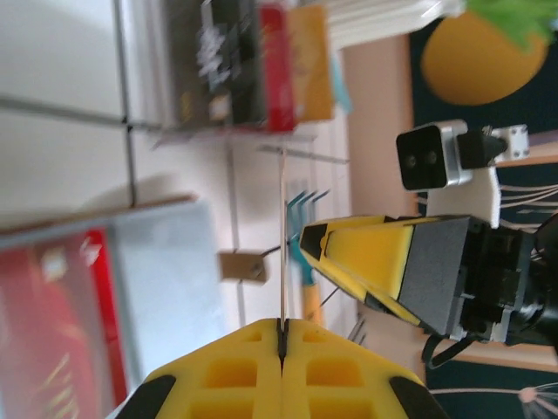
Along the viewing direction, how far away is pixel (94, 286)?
6.0 in

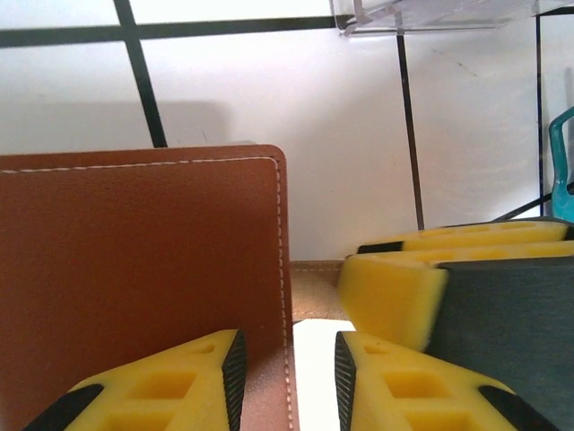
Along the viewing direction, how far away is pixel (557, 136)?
7.6 in

